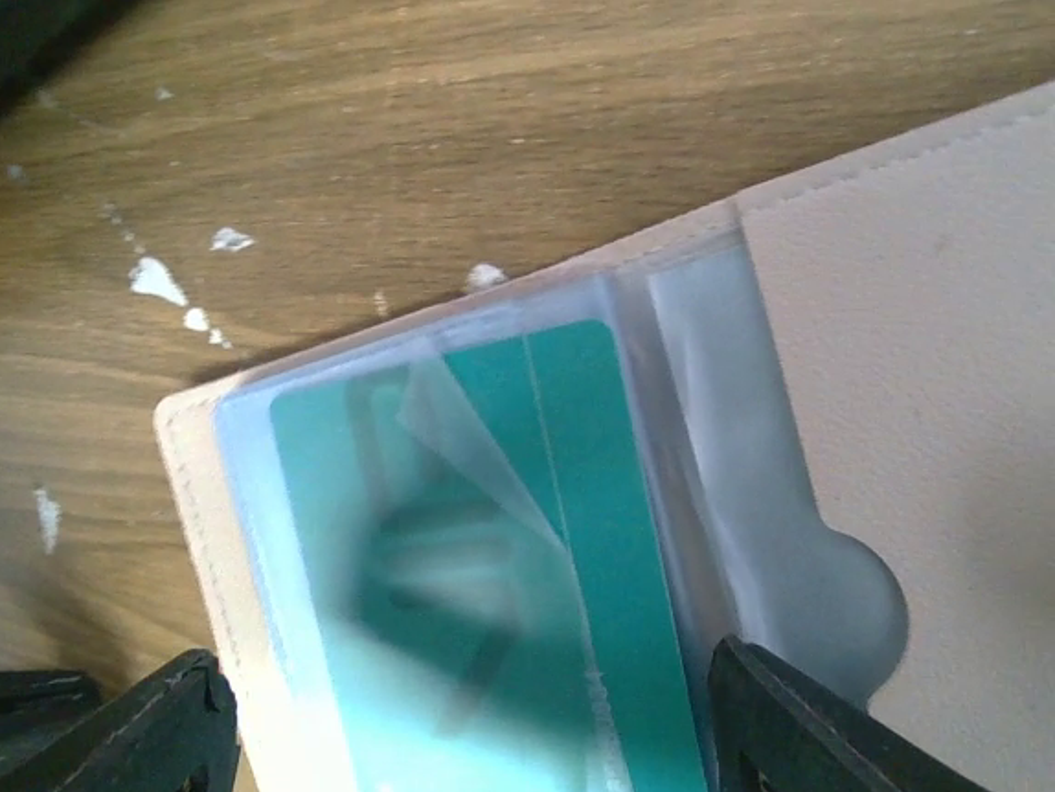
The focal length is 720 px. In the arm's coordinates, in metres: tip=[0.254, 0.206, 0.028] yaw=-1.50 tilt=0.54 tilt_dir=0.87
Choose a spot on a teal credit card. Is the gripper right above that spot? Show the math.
Teal credit card: pixel (469, 502)
Going straight down, the gripper lands at: (499, 663)
Gap right in the image ≈ -0.004 m
Gap up in the image ≈ 0.023 m
Image right, in the arm's axes = (cos(yaw), sin(yaw)) = (cos(-1.50), sin(-1.50)) = (0.071, -0.997)
Image up, in the arm's axes = (-sin(yaw), cos(yaw)) = (0.997, 0.071)
Move = gap right · image right + gap up · image up = -0.004 · (0.071, -0.997) + 0.023 · (0.997, 0.071) = (0.023, 0.006) m
New position = tip + move = (0.254, 0.206) + (0.023, 0.006) = (0.277, 0.212) m
Distance to move = √(0.023² + 0.006²) = 0.024 m
Lined up (within 0.02 m)? 0.024 ≥ 0.02, so no
